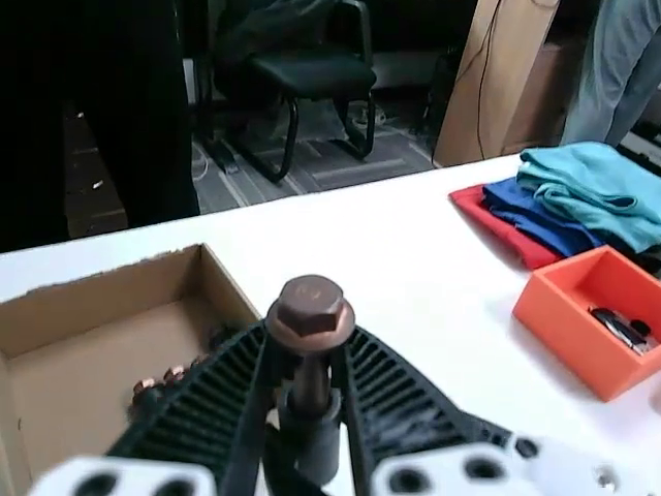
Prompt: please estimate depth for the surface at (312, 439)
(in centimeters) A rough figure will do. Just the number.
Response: 14

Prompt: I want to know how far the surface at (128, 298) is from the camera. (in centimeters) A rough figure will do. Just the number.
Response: 35

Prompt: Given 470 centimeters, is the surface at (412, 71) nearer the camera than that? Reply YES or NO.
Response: YES

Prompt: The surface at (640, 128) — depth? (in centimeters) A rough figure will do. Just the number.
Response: 216

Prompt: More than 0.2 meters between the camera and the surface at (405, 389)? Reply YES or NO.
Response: NO

